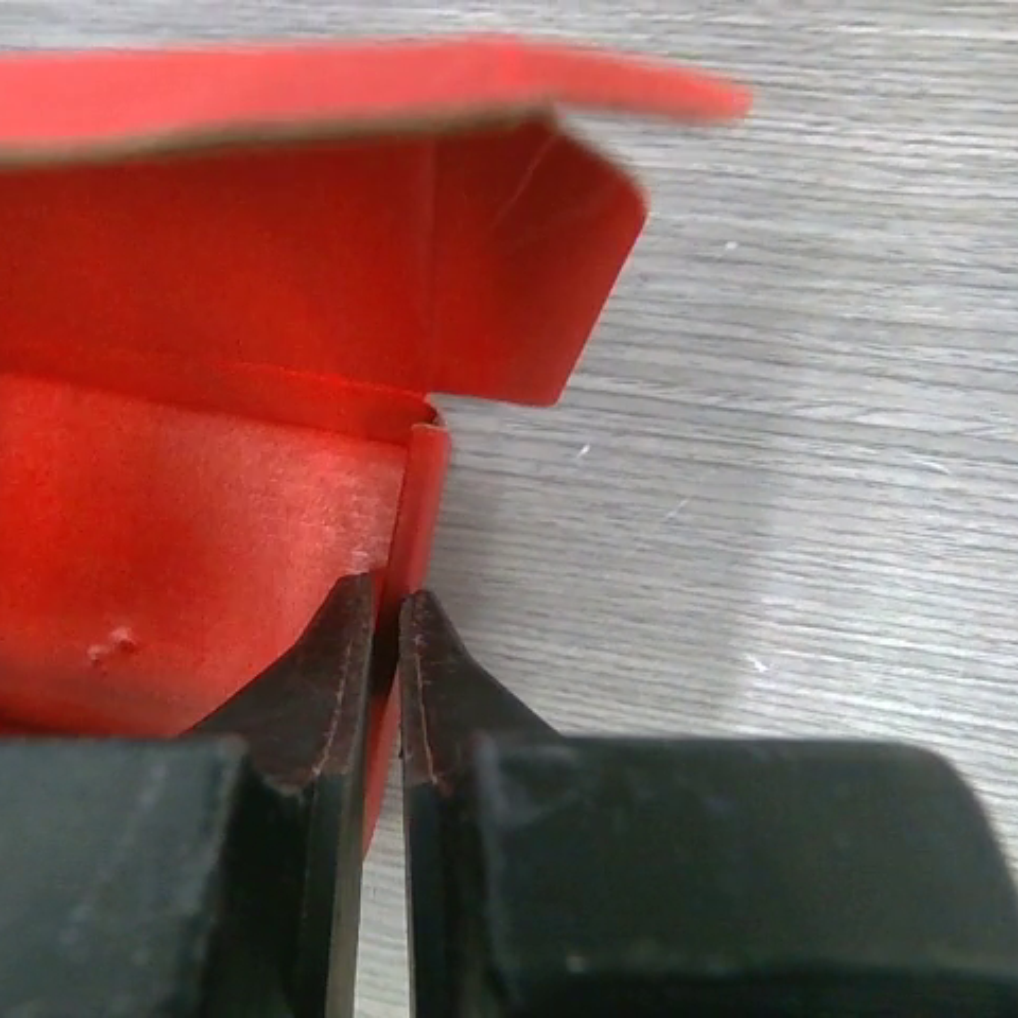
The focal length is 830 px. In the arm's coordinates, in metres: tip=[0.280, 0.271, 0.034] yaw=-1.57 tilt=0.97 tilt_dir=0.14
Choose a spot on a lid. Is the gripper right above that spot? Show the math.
Lid: at (376, 213)
Going straight down, the gripper lands at: (384, 608)
Offset right in the picture ≈ 0.011 m
Offset up in the picture ≈ 0.047 m
Picture right, in the arm's axes = (cos(yaw), sin(yaw)) = (cos(-1.57), sin(-1.57)) = (0.001, -1.000)
Picture up, in the arm's axes = (-sin(yaw), cos(yaw)) = (1.000, 0.001)
Move = offset right × picture right + offset up × picture up = 0.011 × (0.001, -1.000) + 0.047 × (1.000, 0.001) = (0.047, -0.011) m
Target = tip + move = (0.280, 0.271) + (0.047, -0.011) = (0.327, 0.260) m
Distance to move = √(0.047² + (-0.011)²) = 0.048 m
Lined up (within 0.02 m)? 0.048 ≥ 0.02, so no
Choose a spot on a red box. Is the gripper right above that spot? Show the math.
Red box: at (115, 317)
Going straight down, the gripper lands at: (384, 608)
Offset right in the picture ≈ -0.039 m
Offset up in the picture ≈ 0.047 m
Picture right, in the arm's axes = (cos(yaw), sin(yaw)) = (cos(-1.57), sin(-1.57)) = (0.001, -1.000)
Picture up, in the arm's axes = (-sin(yaw), cos(yaw)) = (1.000, 0.001)
Move = offset right × picture right + offset up × picture up = -0.039 × (0.001, -1.000) + 0.047 × (1.000, 0.001) = (0.047, 0.039) m
Target = tip + move = (0.280, 0.271) + (0.047, 0.039) = (0.327, 0.310) m
Distance to move = √(0.047² + 0.039²) = 0.061 m
Lined up (within 0.02 m)? 0.061 ≥ 0.02, so no
